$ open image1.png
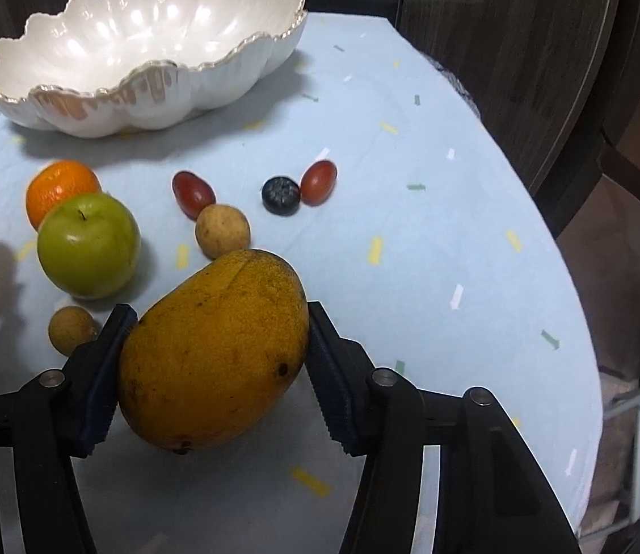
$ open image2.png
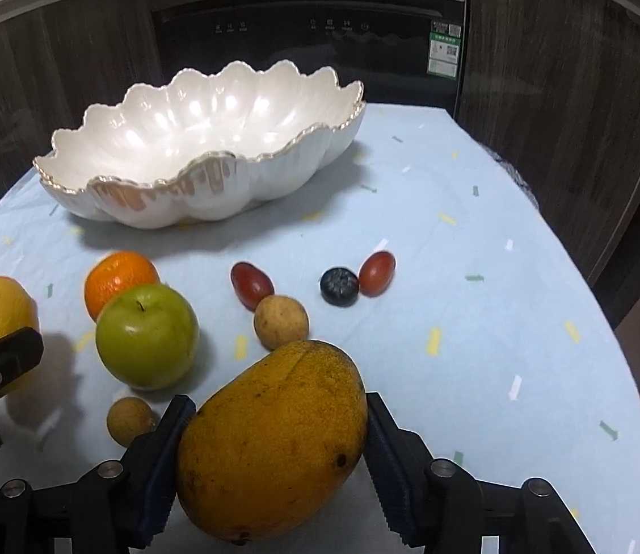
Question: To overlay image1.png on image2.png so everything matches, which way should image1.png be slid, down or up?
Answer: Down.

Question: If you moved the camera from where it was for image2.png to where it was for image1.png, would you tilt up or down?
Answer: Down.

